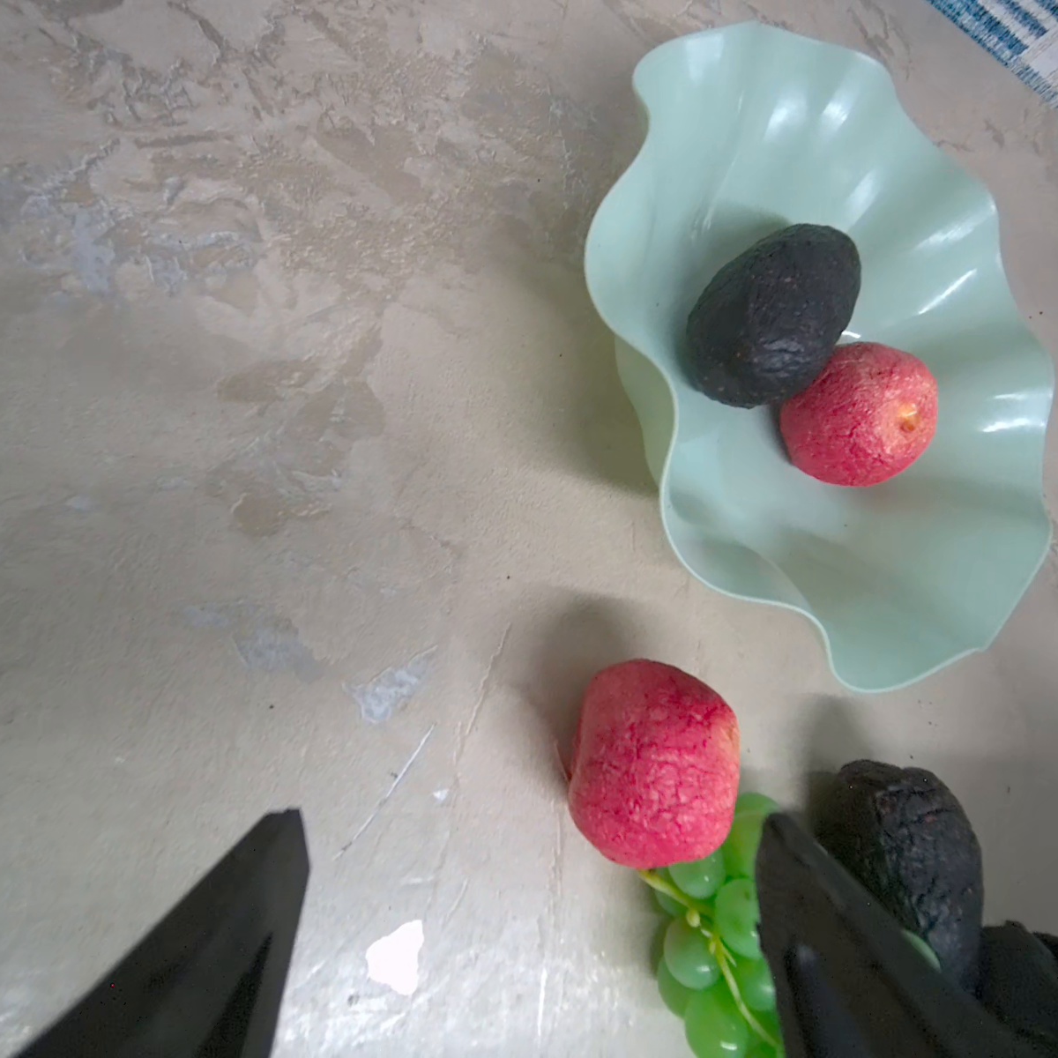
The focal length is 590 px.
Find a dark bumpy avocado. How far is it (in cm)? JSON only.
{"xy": [773, 310], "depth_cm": 21.8}
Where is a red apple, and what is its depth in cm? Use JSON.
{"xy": [861, 420], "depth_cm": 23.4}
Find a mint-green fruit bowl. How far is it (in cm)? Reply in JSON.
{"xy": [785, 137], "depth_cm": 24.4}
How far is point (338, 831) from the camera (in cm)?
17.0
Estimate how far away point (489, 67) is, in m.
0.240
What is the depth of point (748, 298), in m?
0.219
